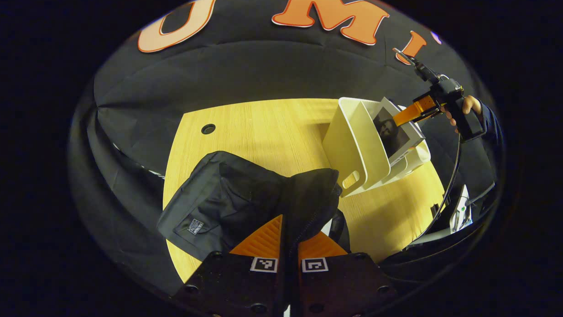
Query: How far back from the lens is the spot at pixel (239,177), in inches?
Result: Around 13 inches.
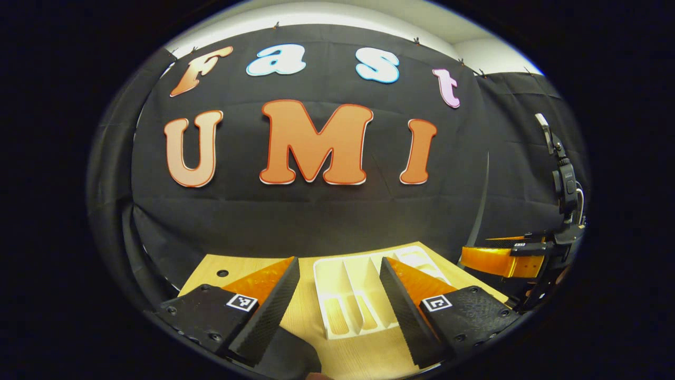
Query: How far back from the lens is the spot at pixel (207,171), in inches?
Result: Around 19 inches.
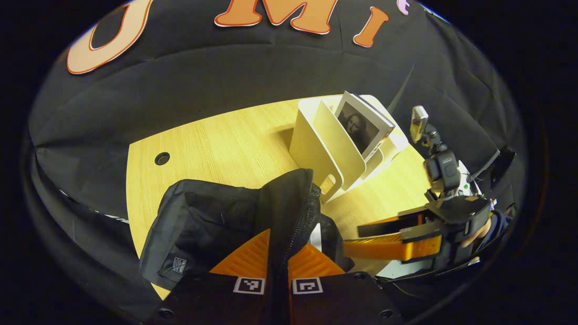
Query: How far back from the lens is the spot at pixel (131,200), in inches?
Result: Around 12 inches.
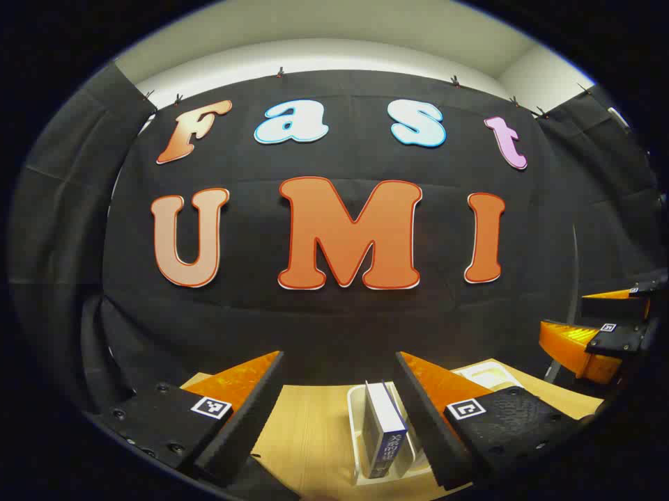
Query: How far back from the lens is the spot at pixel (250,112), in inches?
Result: Around 22 inches.
